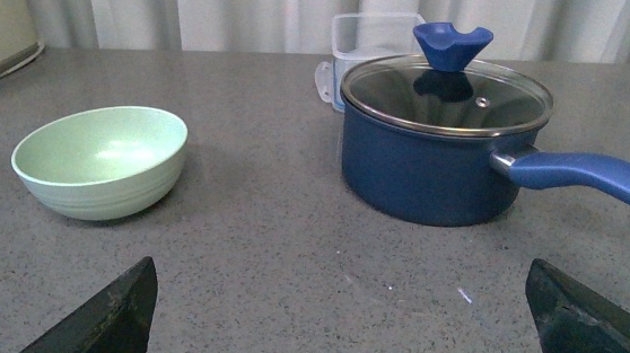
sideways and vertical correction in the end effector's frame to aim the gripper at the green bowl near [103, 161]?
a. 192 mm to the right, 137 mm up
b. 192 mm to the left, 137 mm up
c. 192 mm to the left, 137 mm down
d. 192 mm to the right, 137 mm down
c

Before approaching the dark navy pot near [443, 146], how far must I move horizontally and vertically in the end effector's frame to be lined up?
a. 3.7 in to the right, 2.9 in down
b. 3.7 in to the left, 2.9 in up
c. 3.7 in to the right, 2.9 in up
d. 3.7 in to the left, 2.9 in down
a

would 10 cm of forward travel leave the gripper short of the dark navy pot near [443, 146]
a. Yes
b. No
a

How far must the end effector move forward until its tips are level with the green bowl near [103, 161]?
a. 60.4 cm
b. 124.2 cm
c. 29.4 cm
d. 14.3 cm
c

